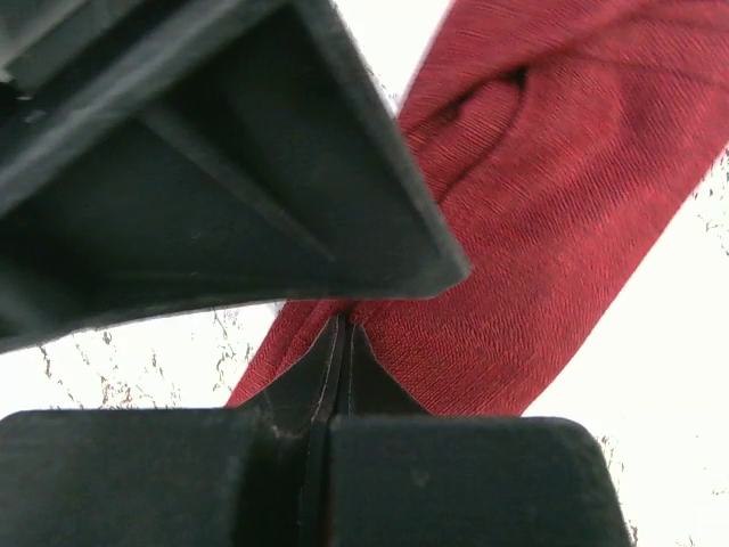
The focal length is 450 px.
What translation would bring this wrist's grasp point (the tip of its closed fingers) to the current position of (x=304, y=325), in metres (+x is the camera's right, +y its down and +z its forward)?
(-0.015, -0.003, 0.005)

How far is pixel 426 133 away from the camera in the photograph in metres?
0.145

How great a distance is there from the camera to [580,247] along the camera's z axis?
0.145 meters

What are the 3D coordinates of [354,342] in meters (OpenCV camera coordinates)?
(-0.003, 0.017, 0.122)

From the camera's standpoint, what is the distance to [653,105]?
0.137 meters

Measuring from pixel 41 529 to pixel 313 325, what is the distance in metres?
0.123

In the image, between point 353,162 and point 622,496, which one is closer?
point 353,162

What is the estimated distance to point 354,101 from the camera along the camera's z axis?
0.199 ft

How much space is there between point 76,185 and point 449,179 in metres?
0.109

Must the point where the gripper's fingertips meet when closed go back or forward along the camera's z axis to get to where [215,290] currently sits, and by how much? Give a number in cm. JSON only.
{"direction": "back", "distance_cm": 6.6}

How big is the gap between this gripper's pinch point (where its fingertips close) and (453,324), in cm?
3.6

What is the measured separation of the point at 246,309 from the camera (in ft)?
0.520

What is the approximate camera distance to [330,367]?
4.01 inches

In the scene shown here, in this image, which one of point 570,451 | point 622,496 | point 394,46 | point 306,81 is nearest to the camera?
point 570,451

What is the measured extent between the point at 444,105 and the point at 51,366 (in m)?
0.171

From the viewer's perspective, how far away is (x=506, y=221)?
14.6 centimetres

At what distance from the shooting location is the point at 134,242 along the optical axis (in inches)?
2.87

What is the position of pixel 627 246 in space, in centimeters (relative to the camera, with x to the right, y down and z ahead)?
(8.6, -1.1, 14.6)

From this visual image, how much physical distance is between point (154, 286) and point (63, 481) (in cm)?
5.2

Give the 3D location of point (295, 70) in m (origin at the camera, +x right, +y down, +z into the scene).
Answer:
(-0.010, -0.029, 0.062)

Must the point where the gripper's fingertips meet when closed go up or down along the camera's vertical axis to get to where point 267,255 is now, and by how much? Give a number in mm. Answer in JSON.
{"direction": "up", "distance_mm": 23}

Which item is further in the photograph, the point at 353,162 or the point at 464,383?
the point at 464,383

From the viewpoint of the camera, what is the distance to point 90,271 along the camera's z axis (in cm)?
7.4

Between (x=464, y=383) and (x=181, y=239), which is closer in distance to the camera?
(x=181, y=239)

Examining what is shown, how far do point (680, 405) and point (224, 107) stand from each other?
176mm

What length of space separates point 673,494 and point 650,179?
11.6 centimetres

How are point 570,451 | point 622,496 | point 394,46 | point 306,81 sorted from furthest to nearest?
point 622,496, point 394,46, point 306,81, point 570,451
